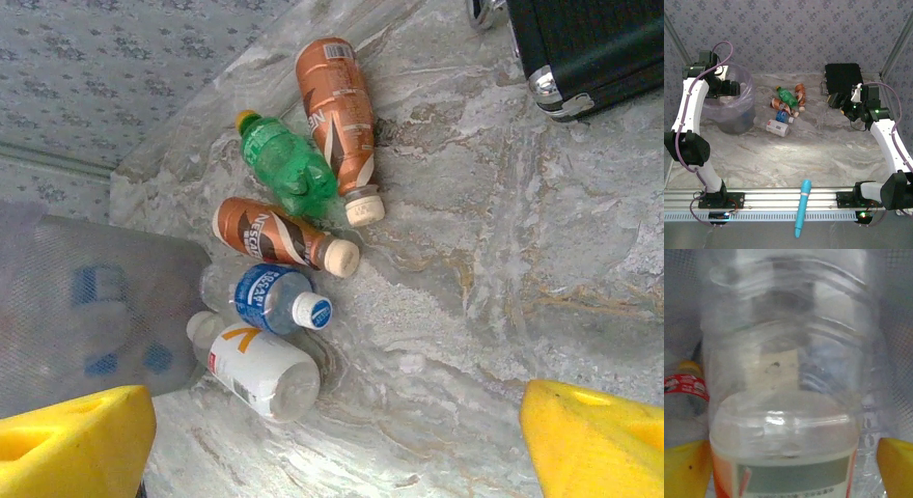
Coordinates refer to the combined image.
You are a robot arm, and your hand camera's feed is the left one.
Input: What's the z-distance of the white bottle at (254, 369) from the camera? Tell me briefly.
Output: Approximately 356 millimeters.
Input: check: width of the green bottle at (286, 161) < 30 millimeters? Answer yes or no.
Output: no
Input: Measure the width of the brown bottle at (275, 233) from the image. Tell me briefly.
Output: Around 46 millimeters, I'd say.
